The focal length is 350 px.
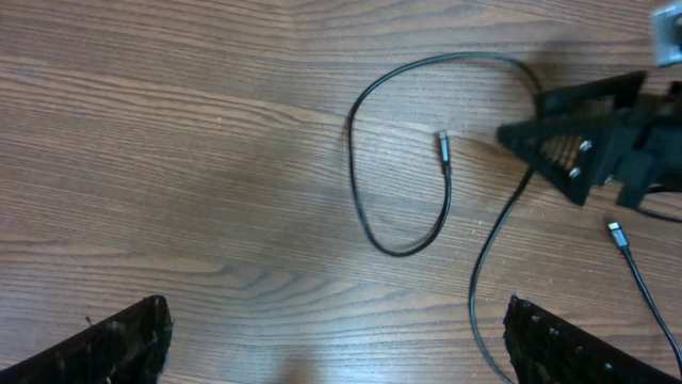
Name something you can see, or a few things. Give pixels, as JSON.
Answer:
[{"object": "cable", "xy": [354, 187]}]

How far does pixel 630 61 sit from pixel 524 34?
10.9cm

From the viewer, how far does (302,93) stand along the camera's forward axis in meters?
0.327

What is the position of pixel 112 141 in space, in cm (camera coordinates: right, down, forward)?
(-21.7, -4.8, 32.5)

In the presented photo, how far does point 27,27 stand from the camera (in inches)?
12.31

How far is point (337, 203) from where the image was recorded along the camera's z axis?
1.107ft

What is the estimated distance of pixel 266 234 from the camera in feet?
1.109

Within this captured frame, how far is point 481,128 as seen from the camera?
1.102ft

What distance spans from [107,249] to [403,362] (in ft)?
1.037

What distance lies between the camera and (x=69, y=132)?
32.3 cm

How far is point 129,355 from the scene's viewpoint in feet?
0.257

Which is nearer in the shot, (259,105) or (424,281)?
(259,105)

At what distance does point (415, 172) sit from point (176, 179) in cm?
23.0

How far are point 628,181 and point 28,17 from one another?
1.657 ft

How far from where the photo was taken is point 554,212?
1.138 feet

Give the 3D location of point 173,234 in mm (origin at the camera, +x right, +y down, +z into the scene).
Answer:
(-164, 40, 335)
